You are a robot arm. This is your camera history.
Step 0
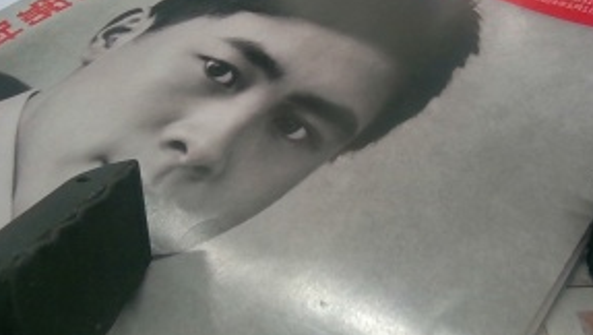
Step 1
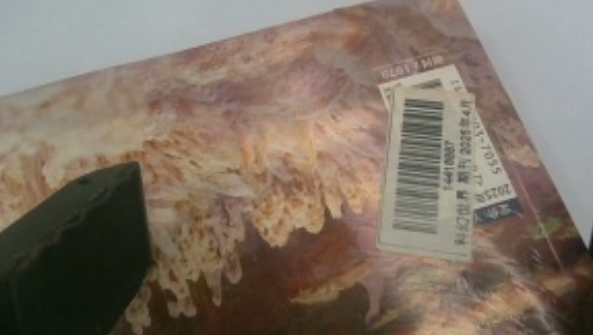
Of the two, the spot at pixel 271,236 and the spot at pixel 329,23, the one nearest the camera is the spot at pixel 271,236.
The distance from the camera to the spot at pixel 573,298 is 8.0 cm.
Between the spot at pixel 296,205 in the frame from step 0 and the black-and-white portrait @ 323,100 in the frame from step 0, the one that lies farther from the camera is the black-and-white portrait @ 323,100 in the frame from step 0.
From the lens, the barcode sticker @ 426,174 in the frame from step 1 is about 9.1 cm away.
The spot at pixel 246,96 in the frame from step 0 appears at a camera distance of 12.0 cm.
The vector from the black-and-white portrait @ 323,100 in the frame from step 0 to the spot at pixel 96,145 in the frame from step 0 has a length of 5.8 cm.
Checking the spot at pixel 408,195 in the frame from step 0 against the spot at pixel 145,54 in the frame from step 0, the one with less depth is the spot at pixel 408,195 in the frame from step 0.
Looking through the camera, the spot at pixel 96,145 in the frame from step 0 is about 11.6 cm away.
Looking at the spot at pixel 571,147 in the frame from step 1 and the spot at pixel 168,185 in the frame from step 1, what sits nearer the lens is the spot at pixel 168,185 in the frame from step 1.
